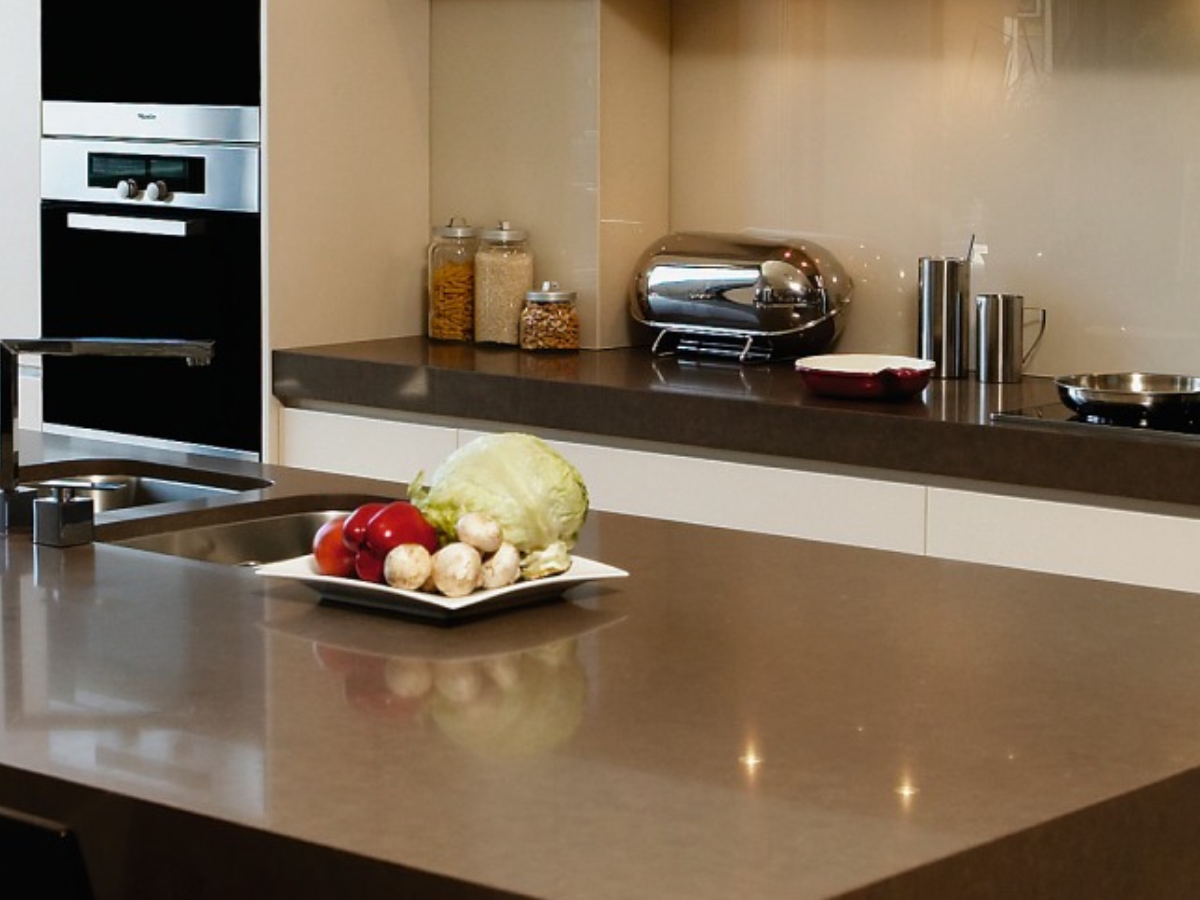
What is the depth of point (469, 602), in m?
2.13
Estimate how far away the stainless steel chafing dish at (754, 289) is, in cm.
426.2
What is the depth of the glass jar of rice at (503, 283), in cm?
445.7
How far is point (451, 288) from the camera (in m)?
4.55
